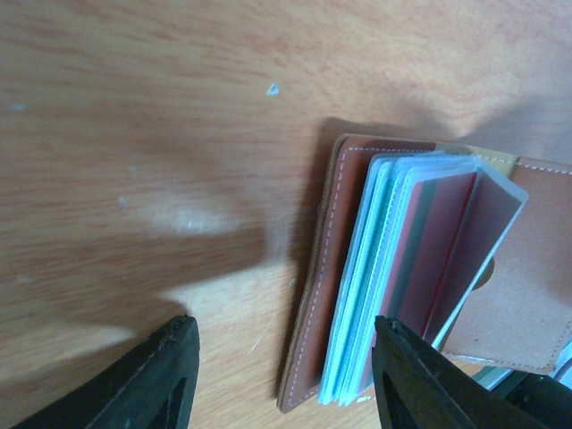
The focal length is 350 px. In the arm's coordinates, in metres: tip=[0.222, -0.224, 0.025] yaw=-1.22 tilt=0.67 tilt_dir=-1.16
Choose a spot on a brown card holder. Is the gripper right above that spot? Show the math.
Brown card holder: pixel (513, 323)
Going straight down, the gripper lands at: (251, 303)
Gap right in the picture ≈ 0.113 m
Gap up in the picture ≈ -0.040 m
Picture right, in the arm's axes = (cos(yaw), sin(yaw)) = (cos(-1.22), sin(-1.22)) = (0.344, -0.939)
Picture up, in the arm's axes = (-sin(yaw), cos(yaw)) = (0.939, 0.344)
Move = gap right × picture right + gap up × picture up = 0.113 × (0.344, -0.939) + (-0.040) × (0.939, 0.344) = (0.001, -0.120) m
Goal = tip + move = (0.222, -0.224) + (0.001, -0.120) = (0.223, -0.344) m
Length of the move = √(0.001² + (-0.120)²) = 0.120 m
Lined up (within 0.02 m)? 0.120 ≥ 0.02, so no
